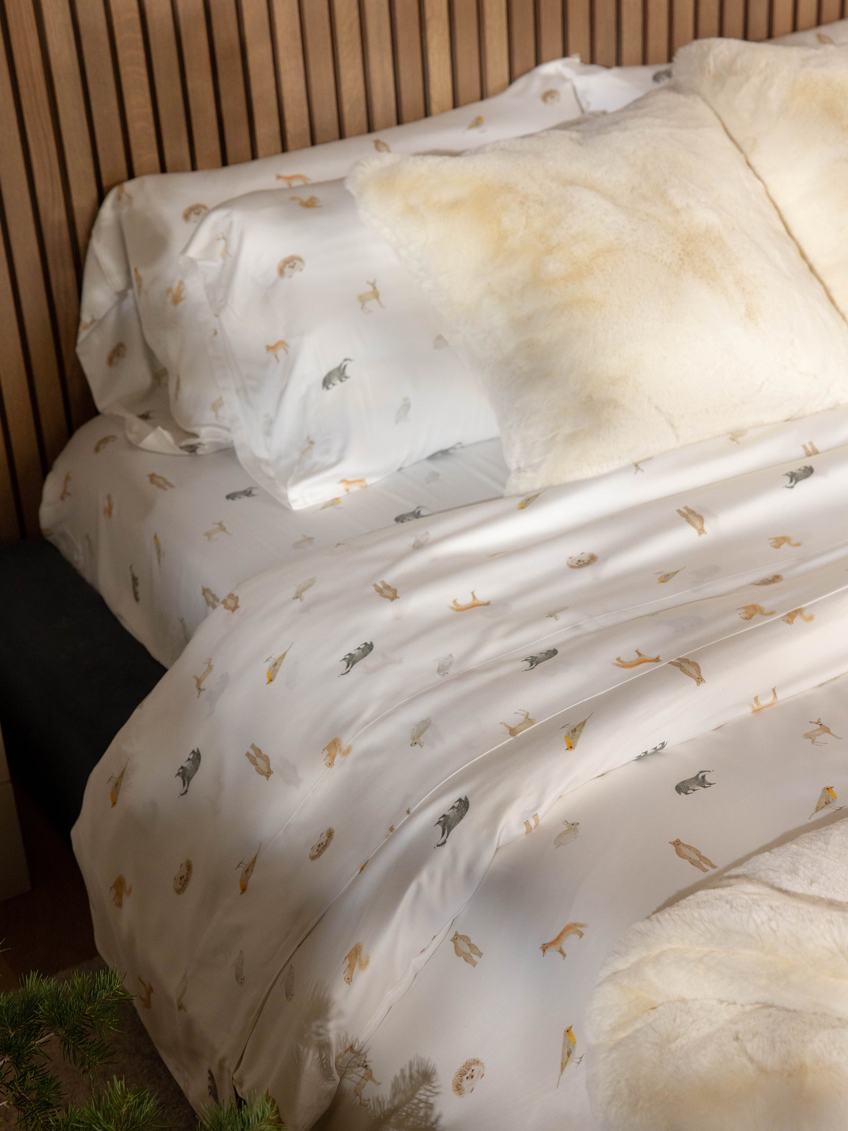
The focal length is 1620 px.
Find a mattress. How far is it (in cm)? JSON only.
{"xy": [217, 522], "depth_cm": 217.4}
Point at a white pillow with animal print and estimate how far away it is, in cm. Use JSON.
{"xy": [326, 349], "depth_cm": 219.8}
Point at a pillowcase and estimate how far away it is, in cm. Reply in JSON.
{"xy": [172, 222], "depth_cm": 233.8}
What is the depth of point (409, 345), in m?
2.245
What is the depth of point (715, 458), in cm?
209.3
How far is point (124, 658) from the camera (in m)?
2.227
